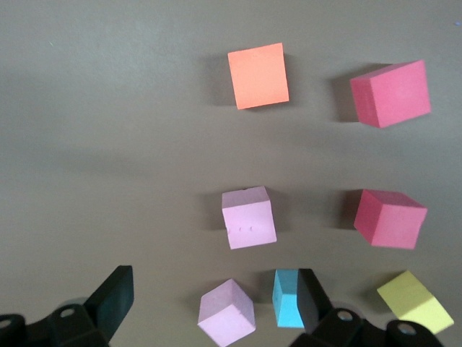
[request] Sweeping a ruler's edge bottom-to-top across the picture, which object does it meet first, the yellow block at (406, 296) or the pink block at (390, 95)?
[reply] the yellow block
[request] Suppose a fan blew on the matte deep-pink foam cube at (388, 220) from the side that faces the centre of the picture. Which way would it get pushed, left or right?
[reply] right
[request] With y growing downward, would a filter keeping objects whose y is smaller than the y of the pink block at (390, 95) keep the matte deep-pink foam cube at (388, 220)?
[reply] no
[request] With y pointing up, when moving the mouse from the yellow block at (406, 296) to the matte deep-pink foam cube at (388, 220), is the vertical offset positive or negative?
[reply] positive
